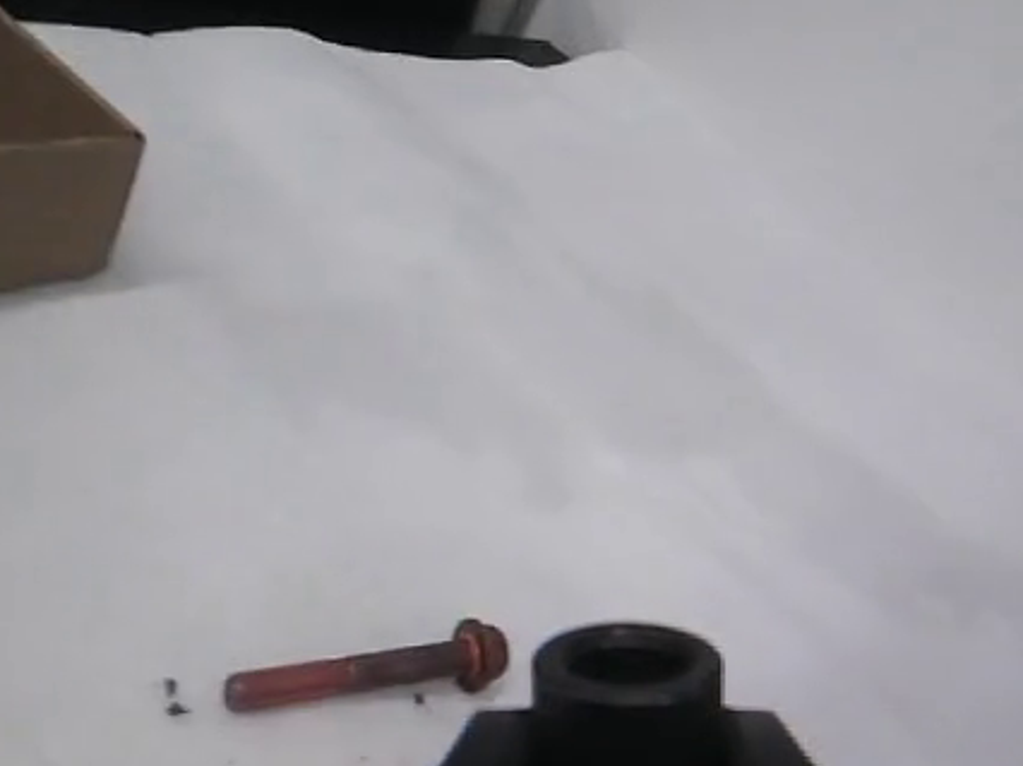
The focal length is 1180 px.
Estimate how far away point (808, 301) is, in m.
0.648
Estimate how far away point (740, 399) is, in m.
0.520
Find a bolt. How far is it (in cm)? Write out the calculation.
Location: (474, 656)
Edges: (232, 676), (507, 653)
Size in the image = sqrt((507 - 232)^2 + (676 - 653)^2) = 276 px
True size: about 7.1 cm
Distance from the camera = focal length * true size / size in the image = 1180 * 7.1 / 276 = 30.4 cm
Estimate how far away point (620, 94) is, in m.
0.755
